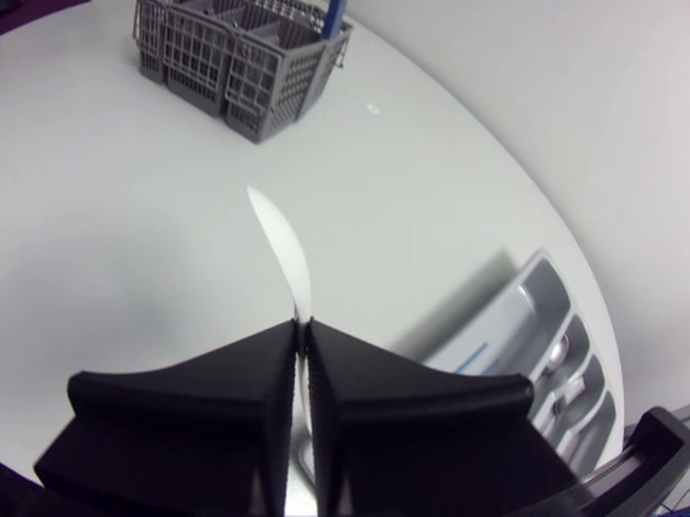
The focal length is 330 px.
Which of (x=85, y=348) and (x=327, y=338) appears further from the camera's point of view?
(x=85, y=348)

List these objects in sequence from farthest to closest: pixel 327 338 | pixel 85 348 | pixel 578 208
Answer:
pixel 578 208, pixel 85 348, pixel 327 338

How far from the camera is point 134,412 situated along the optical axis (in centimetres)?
3.7

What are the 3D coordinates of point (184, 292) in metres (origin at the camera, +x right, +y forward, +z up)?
(-0.123, 0.231, -0.028)

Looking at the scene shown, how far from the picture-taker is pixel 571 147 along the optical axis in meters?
0.489

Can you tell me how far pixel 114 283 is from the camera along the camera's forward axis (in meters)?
0.208

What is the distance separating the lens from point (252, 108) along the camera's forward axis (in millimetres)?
288

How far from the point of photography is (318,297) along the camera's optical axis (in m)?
0.276

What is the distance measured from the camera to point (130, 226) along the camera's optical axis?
0.764 ft

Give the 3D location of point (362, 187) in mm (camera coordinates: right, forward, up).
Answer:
(21, 357, 79)

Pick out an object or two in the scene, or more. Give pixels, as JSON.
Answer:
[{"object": "knife", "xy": [278, 246]}]

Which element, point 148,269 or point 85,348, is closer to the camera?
point 85,348

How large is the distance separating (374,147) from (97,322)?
362 millimetres

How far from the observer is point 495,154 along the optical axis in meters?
0.539

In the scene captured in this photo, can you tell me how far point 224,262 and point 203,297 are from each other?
0.037m

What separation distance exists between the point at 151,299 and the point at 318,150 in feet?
0.791

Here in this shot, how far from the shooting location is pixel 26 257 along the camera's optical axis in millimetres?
177

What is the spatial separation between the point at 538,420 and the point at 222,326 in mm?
336
